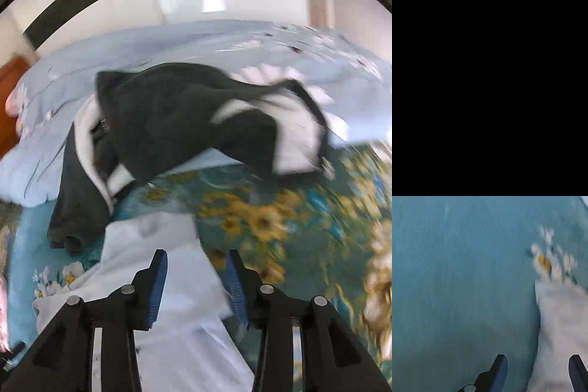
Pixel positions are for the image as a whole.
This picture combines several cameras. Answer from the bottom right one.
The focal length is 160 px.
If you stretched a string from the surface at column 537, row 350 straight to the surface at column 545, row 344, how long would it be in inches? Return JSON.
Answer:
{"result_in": 0.5}
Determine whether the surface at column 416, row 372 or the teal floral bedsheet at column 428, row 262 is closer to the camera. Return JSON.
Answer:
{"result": "surface at column 416, row 372"}
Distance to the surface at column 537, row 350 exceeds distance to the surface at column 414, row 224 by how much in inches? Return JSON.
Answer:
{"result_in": 1.1}
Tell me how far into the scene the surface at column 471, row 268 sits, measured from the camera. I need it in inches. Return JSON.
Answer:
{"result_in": 6.6}
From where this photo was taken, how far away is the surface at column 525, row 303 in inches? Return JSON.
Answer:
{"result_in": 7.3}
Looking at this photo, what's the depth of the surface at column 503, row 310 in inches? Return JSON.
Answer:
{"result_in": 6.8}
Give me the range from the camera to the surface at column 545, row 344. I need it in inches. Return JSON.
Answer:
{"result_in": 6.8}
